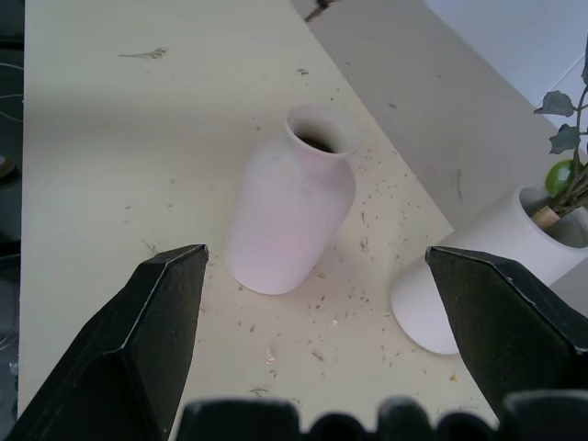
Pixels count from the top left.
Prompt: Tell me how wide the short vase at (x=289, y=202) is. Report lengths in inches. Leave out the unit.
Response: 3

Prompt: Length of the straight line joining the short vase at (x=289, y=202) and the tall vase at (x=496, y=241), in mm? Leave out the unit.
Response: 135

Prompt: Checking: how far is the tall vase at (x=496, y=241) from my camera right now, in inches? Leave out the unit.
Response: 9

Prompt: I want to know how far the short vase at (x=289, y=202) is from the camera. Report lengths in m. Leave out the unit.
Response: 0.22

